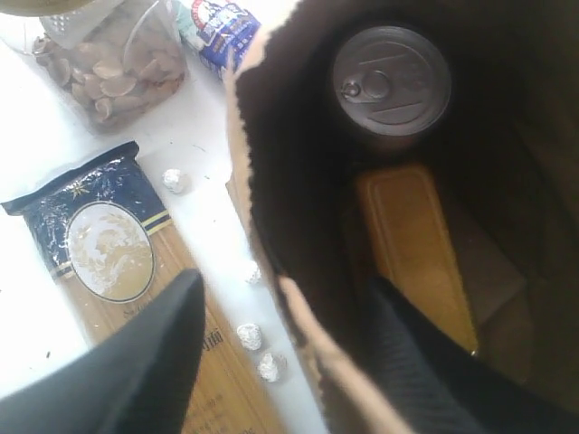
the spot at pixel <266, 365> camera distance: 32cm
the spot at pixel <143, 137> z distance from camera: 36cm
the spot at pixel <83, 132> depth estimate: 35cm
